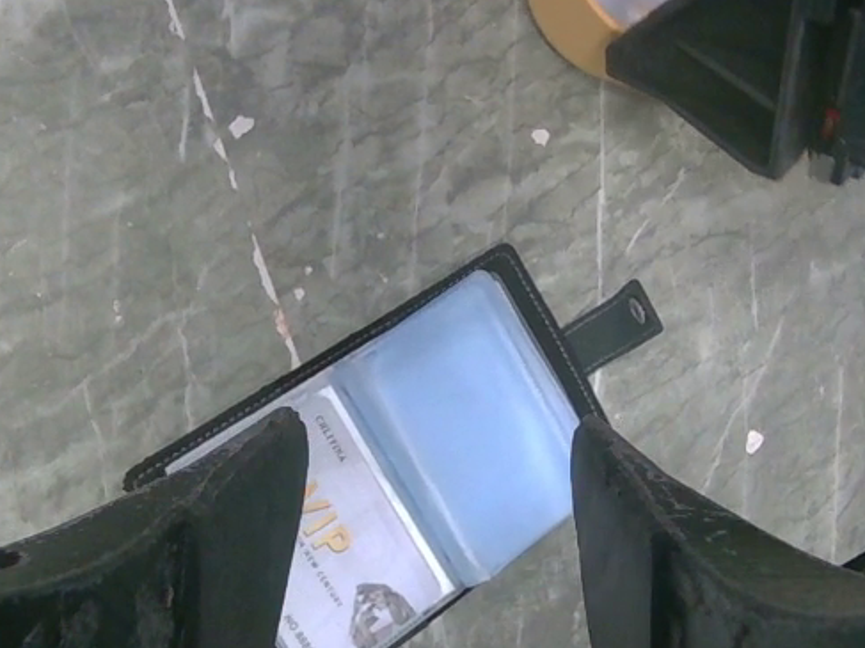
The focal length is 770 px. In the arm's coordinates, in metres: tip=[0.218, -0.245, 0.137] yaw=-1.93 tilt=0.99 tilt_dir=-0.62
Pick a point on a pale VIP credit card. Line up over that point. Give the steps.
Pale VIP credit card: at (368, 581)
Where the gripper would land: (323, 403)
Offset right in the image ≈ 0.017 m
Offset up in the image ≈ -0.062 m
Image right, in the arm's axes = (cos(yaw), sin(yaw)) = (cos(-1.93), sin(-1.93)) = (-0.352, -0.936)
Image up, in the arm's axes = (-sin(yaw), cos(yaw)) = (0.936, -0.352)
Move = offset right × image right + offset up × image up = 0.017 × (-0.352, -0.936) + (-0.062) × (0.936, -0.352) = (-0.064, 0.006) m
Goal = tip + move = (0.218, -0.245) + (-0.064, 0.006) = (0.154, -0.239) m
Length of the move = √((-0.064)² + 0.006²) = 0.064 m
Lined up before the move (within 0.02 m)? 0.064 ≥ 0.02, so no
